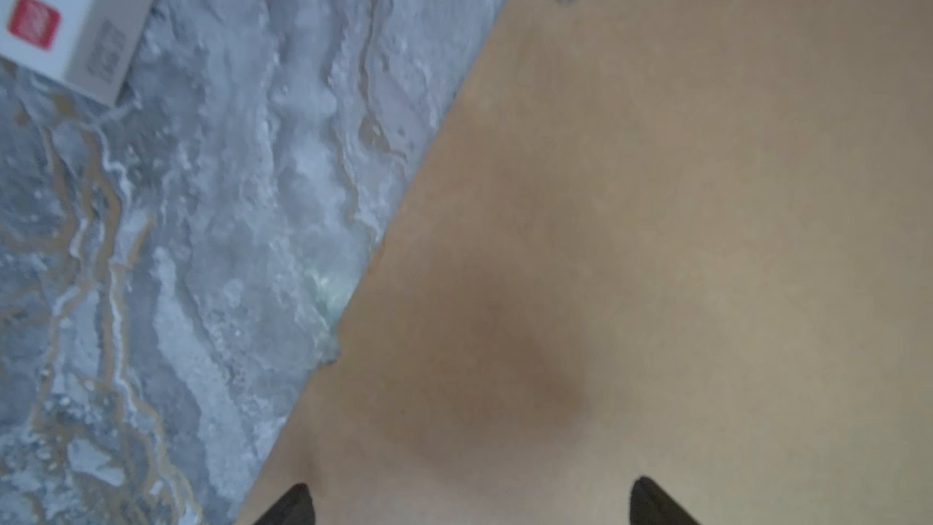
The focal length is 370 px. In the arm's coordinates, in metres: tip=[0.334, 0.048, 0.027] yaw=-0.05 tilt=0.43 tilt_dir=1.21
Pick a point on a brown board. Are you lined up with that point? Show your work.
Brown board: pixel (683, 283)
Spot straight below the gripper: (459, 462)
Error right in the image ≈ 0.073 m
Error up in the image ≈ 0.051 m
Image right, in the arm's axes = (cos(yaw), sin(yaw)) = (cos(-0.05), sin(-0.05)) = (0.999, -0.050)
Image up, in the arm's axes = (-sin(yaw), cos(yaw)) = (0.050, 0.999)
Move = error right * image right + error up * image up = 0.073 * (0.999, -0.050) + 0.051 * (0.050, 0.999) = (0.075, 0.047) m
New position = tip + move = (0.334, 0.048) + (0.075, 0.047) = (0.409, 0.095) m
Distance to move = sqrt(0.075^2 + 0.047^2) = 0.089 m
Lined up (within 0.02 m)? 0.089 >= 0.02, so no
